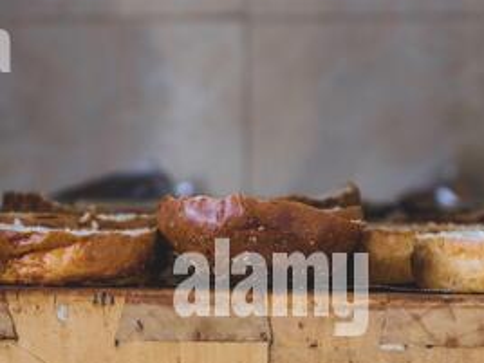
Can u tell how long the browned bun half at (253, 226) is
[cm] Just the number.
10.0
Distance of the browned bun half at (253, 226) from the lens (cm)? Just the number.
70.1
